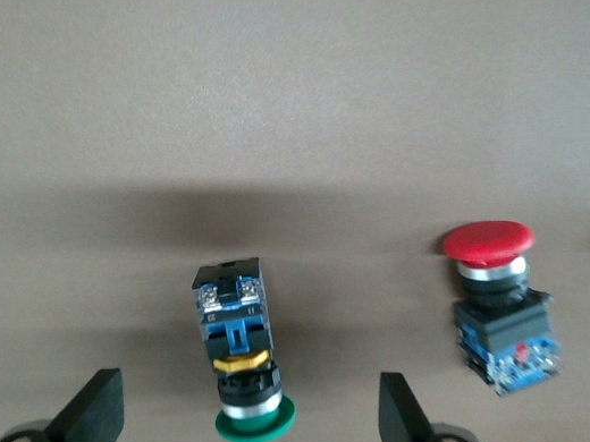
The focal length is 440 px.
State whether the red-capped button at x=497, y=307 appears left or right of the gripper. right
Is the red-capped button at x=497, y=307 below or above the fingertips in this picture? above
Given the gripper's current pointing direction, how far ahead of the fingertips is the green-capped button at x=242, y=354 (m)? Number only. 0.02
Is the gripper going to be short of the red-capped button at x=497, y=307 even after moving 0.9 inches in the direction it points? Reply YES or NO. YES
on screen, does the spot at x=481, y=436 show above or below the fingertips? below
